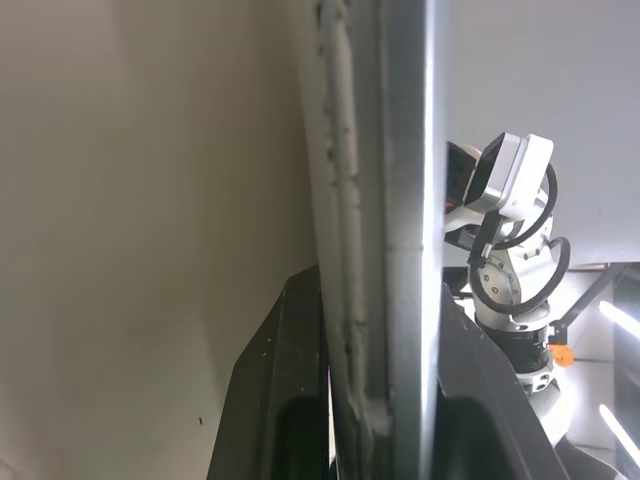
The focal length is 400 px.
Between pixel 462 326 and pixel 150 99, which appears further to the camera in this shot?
pixel 150 99

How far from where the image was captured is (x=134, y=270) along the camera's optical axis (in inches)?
3.72

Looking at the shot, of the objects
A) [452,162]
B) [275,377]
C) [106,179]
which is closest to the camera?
[275,377]

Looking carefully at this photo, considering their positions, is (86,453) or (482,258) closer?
(86,453)

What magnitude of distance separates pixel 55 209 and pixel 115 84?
0.03m

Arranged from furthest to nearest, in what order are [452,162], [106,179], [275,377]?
[452,162] > [106,179] > [275,377]

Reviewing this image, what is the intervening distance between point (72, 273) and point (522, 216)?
236 millimetres

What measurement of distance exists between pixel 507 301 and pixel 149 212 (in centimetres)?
28.2

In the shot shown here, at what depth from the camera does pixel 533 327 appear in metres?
0.30

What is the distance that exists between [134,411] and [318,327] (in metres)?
0.06

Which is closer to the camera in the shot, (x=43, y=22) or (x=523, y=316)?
(x=43, y=22)

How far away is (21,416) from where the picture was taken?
0.07 m

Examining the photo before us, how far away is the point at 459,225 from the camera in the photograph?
280 mm

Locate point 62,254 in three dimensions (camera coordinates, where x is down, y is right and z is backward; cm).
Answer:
(0.3, -5.3, -8.0)

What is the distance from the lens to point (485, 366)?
0.07 meters

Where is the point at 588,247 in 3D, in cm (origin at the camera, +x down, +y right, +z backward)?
(1.6, 42.4, -62.3)

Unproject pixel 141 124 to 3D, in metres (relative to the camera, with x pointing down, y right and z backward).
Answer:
(-0.028, -0.045, -0.099)

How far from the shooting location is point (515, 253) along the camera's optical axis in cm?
29.2

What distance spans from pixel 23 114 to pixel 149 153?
2.9cm

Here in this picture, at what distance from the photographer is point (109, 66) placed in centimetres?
9.1

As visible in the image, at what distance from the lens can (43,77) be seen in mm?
78

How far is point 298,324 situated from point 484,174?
0.668 ft

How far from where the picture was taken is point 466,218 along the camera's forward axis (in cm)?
27.1
